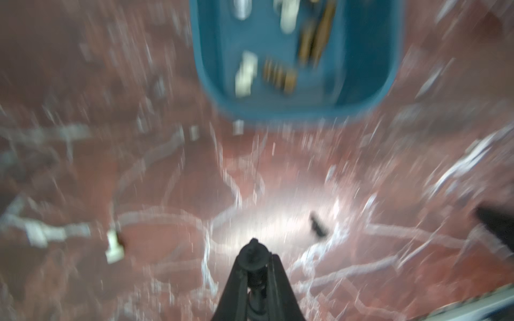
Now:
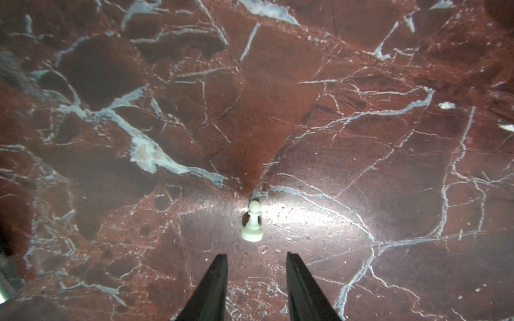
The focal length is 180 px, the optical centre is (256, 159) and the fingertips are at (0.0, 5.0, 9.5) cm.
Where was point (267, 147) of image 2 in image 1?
[105, 195]
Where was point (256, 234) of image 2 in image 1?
[118, 252]
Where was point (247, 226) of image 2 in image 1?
[108, 248]
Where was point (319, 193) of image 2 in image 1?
[150, 207]
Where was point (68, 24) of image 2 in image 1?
out of view
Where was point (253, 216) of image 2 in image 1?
[111, 240]
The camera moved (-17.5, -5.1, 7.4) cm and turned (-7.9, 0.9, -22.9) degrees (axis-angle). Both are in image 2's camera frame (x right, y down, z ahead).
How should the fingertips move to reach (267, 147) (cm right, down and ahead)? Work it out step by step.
Match in image 1: (105, 195)
Lens distortion: small
Without the rotation = (105, 195) rotated by (7.9, -0.9, 22.9) degrees = (102, 108)
Parallax in x = 102 - 267 = -165 px
Pixels from centre = 102 - 256 = -154 px
Depth = (focal length * move right - pixels from centre * move ahead) / parallax = (180 * (-17.5) - (-154) * 7.4) / (-165) = (-3150 - (-1139.6)) / (-165) = -2010.4 / (-165) = 12.2 cm
Right of the camera = (x - centre x) * depth / focal length = (267 - 256) * 12.2 / 180 = 0.7 cm
Down from the camera = (y - centre y) * depth / focal length = (147 - 159) * 12.2 / 180 = -0.8 cm
Offset = (right, down, depth) - fingertips = (0.7, -0.8, 12.2) - (0.0, 5.0, 9.5) = (0.7, -5.8, 2.7) cm
Would the fingertips close on that exact spot? no
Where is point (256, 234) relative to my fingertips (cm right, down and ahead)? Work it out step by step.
Match in image 1: (118, 252)
Lens distortion: small
Without the rotation = (118, 252) rotated by (7.9, -0.9, 22.9) degrees = (99, 166)
Parallax in x = 99 - 256 = -157 px
Pixels from centre = 99 - 256 = -157 px
Depth = (focal length * move right - pixels from centre * move ahead) / parallax = (180 * (-17.5) - (-157) * 7.4) / (-157) = (-3150 - (-1161.8)) / (-157) = -1988.2 / (-157) = 12.7 cm
Right of the camera ~ 0.0 cm
Down from the camera ~ 5.0 cm
Offset = (right, down, depth) - fingertips = (0.0, 5.0, 12.7) - (0.0, 5.0, 9.5) = (0.0, 0.0, 3.2) cm
Would the fingertips close on that exact spot? no
